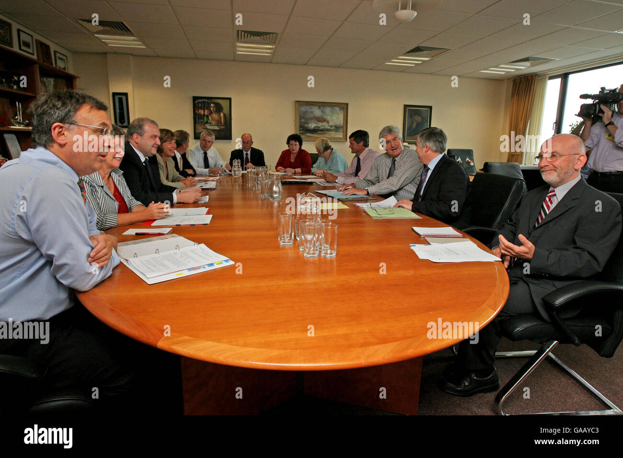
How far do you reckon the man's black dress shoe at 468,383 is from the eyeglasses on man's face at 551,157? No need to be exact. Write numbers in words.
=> one hundred centimetres
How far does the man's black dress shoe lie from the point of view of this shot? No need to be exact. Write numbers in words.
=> one hundred seventy-six centimetres
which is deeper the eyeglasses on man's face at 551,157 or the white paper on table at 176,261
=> the eyeglasses on man's face
